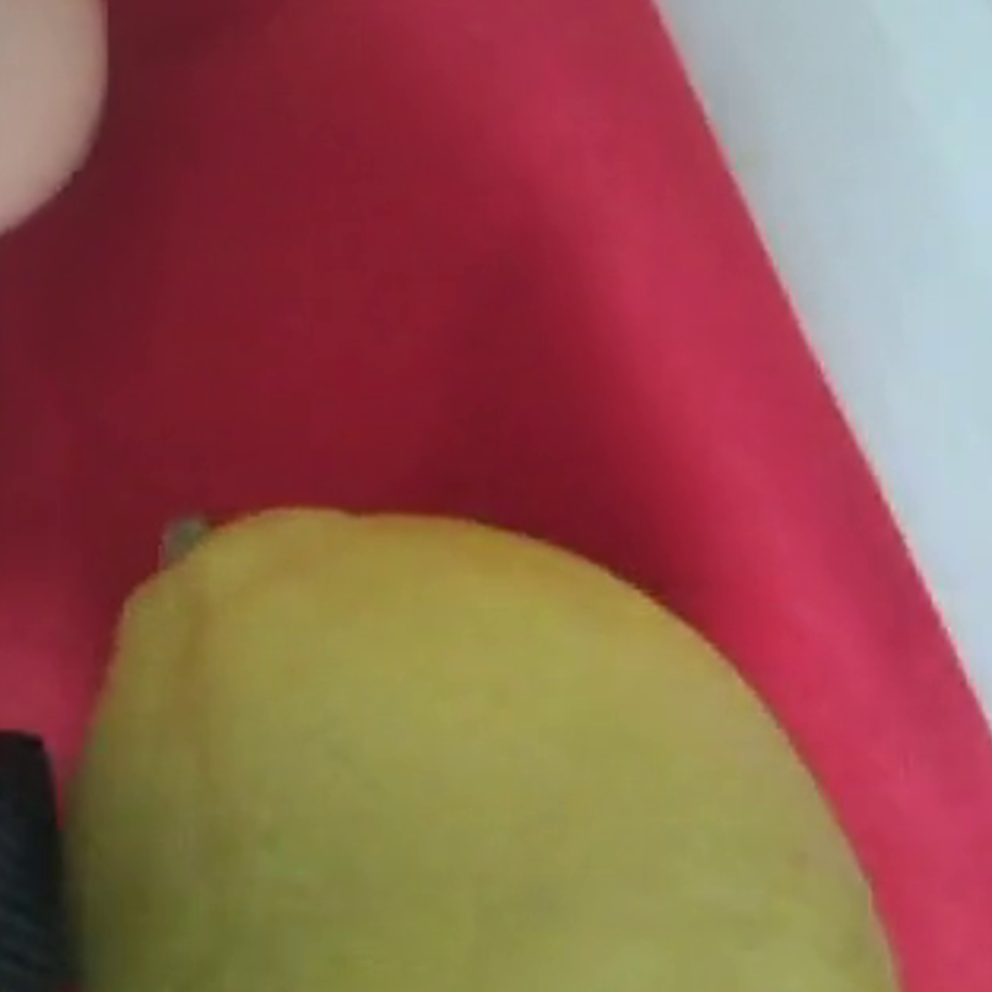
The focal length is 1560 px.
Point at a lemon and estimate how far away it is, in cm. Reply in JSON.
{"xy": [470, 888], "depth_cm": 9.9}
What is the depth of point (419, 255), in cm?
14.1
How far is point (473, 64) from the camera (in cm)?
13.9
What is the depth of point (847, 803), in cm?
14.9
